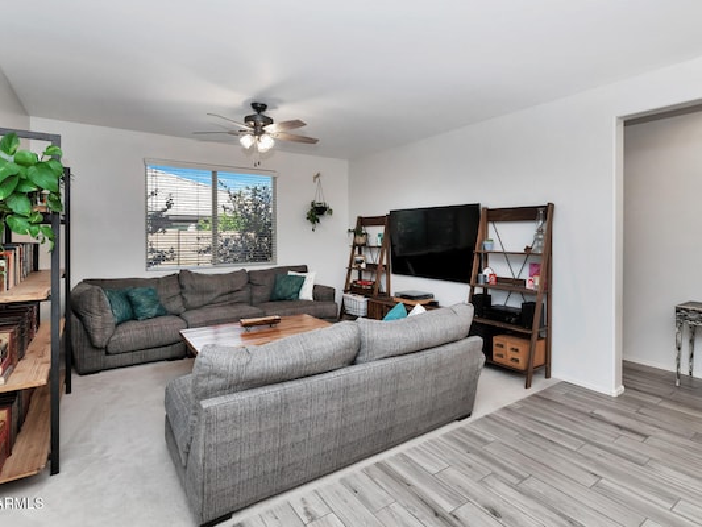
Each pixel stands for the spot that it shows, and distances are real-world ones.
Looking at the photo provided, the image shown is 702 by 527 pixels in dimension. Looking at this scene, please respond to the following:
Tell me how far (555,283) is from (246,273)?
12.5 ft

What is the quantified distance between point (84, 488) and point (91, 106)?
350 centimetres

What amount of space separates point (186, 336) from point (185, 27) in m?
2.34

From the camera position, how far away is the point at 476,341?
2.74m

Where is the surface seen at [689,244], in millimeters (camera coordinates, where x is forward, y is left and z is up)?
(3607, -3253, 183)

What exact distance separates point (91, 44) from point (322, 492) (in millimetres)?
3156

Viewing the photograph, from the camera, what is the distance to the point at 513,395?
327 centimetres

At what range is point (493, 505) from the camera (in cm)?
194

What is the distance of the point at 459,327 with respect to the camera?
2.63 metres

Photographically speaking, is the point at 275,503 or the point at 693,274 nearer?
the point at 275,503

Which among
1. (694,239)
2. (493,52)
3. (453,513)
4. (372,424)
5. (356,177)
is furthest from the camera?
(356,177)

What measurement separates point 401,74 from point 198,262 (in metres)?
3.75

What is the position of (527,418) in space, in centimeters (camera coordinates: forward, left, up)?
(286, -131, -115)

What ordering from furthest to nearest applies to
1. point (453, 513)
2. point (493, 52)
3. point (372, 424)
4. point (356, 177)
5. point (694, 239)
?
1. point (356, 177)
2. point (694, 239)
3. point (493, 52)
4. point (372, 424)
5. point (453, 513)

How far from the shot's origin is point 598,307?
3309mm

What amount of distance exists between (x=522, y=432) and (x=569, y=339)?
4.31ft

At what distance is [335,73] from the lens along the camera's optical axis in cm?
312

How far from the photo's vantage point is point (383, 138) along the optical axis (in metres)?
5.20

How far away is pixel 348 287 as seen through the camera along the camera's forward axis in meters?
6.20

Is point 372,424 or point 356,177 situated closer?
point 372,424

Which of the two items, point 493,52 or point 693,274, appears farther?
point 693,274

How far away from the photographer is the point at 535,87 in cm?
332

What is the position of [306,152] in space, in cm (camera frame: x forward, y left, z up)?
(604, 66, 168)
